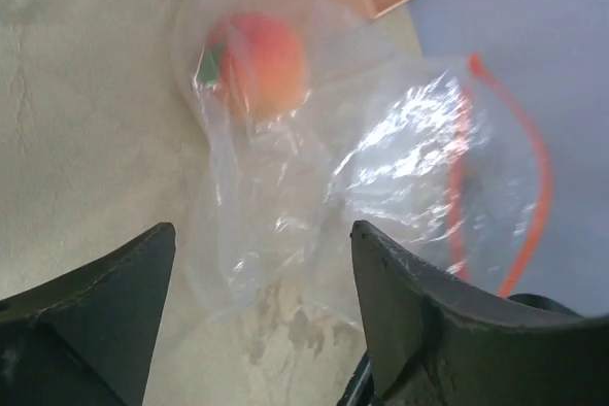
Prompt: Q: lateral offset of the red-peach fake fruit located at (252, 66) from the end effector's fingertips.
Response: 11 mm to the left

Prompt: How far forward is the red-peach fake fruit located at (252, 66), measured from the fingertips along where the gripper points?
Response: 132 mm

